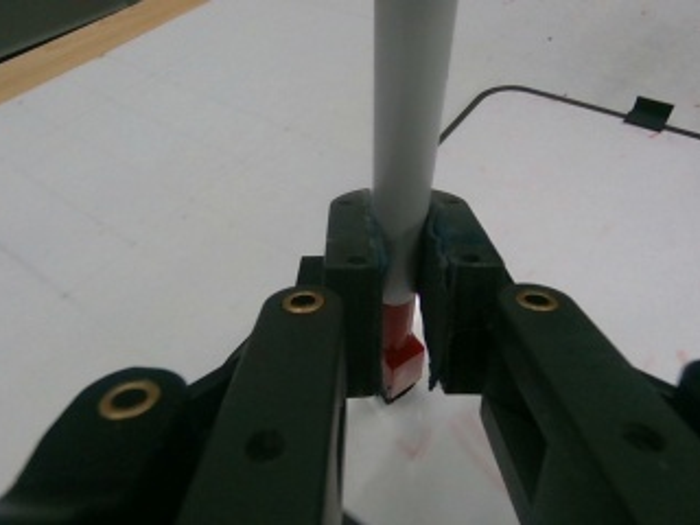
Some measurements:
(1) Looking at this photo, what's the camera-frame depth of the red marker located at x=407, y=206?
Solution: In camera coordinates, the red marker located at x=407, y=206 has a depth of 96mm.
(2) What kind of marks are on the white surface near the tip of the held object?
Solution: Faint red strokes
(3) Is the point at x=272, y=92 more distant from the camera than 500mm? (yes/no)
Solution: no
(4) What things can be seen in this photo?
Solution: A dark gripper, a white and red marker-like object, a white surface with faint red marks, a dark cable with black tape, and a wooden edge.
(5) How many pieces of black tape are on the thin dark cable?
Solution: One
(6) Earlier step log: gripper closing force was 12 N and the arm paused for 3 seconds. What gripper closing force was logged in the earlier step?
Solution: The logged gripper closing force was 12 N.
